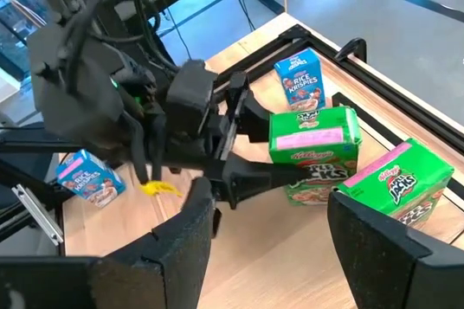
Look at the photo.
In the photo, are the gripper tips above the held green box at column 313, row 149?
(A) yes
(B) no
B

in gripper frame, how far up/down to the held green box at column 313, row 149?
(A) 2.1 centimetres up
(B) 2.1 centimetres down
B

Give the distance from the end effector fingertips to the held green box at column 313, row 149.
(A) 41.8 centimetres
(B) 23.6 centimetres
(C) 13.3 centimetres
C

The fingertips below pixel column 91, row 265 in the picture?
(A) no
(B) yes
A

